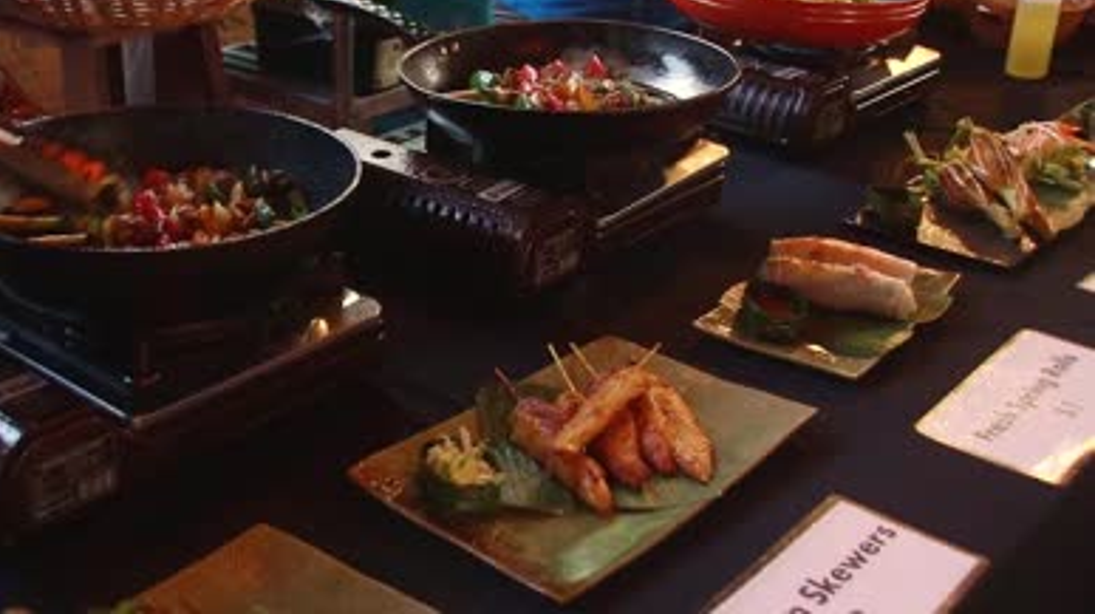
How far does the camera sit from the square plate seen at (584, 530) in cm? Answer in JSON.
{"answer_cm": 144}
